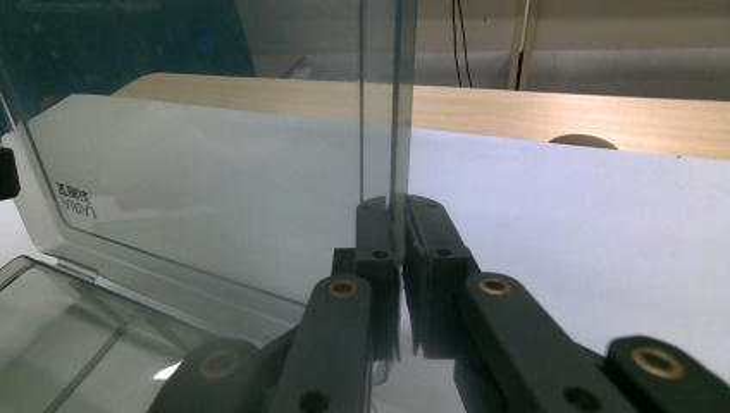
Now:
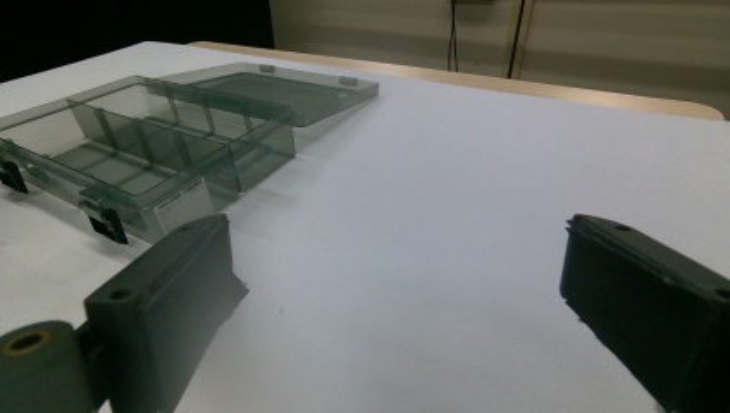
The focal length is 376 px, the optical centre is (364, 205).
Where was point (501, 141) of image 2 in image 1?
out of view
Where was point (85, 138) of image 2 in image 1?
out of view
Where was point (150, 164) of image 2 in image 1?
out of view
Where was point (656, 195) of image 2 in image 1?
out of view
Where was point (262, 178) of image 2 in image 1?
out of view
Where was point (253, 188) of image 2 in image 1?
out of view
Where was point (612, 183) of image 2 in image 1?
out of view
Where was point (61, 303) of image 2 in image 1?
out of view
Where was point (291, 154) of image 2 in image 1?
out of view
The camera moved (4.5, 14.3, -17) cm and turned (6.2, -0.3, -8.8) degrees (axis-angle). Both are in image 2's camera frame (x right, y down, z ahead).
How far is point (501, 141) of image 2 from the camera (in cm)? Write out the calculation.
Match in image 1: out of view, so can't triangulate
Depth by eye ≈ 30.4 cm
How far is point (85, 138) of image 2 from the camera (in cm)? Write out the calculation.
Match in image 1: out of view, so can't triangulate
Depth by eye ≈ 33.5 cm
